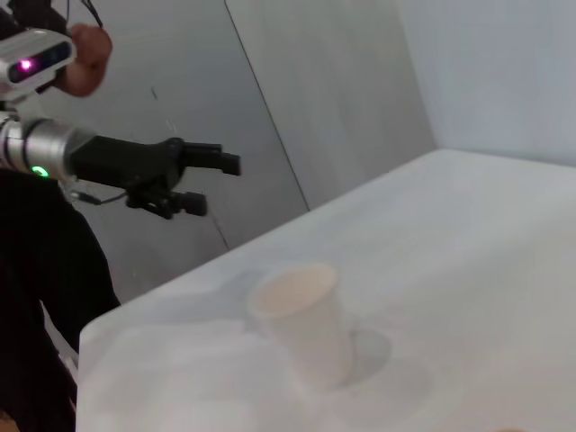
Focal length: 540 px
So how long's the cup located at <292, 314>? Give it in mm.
close to 98 mm
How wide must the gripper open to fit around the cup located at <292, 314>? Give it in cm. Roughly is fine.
Looks like 6 cm.
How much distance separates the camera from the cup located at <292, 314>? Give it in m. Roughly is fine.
I'd estimate 0.40 m.
